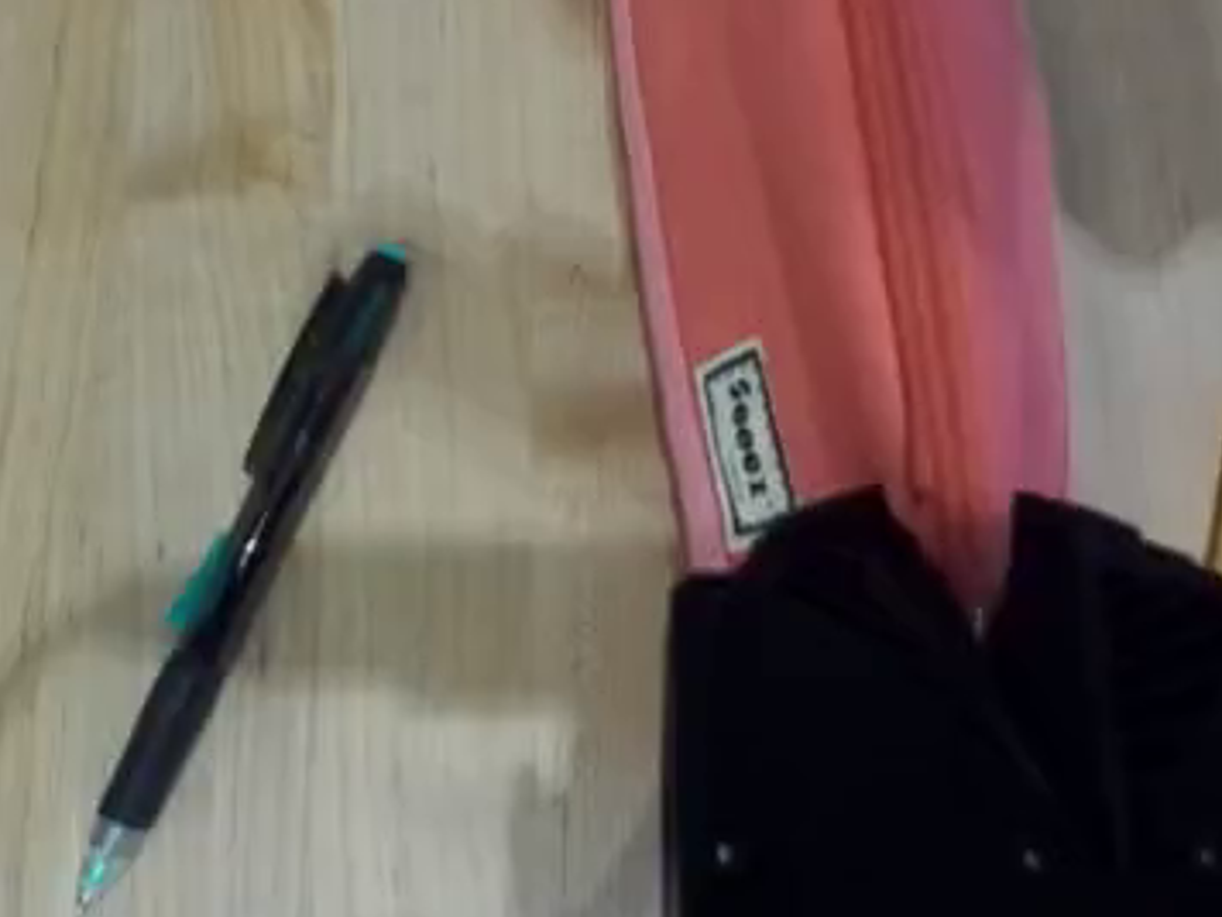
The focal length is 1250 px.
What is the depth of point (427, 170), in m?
0.286
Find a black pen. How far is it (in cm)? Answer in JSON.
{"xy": [241, 571], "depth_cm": 26.0}
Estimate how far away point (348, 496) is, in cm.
26.9
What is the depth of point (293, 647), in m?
0.262
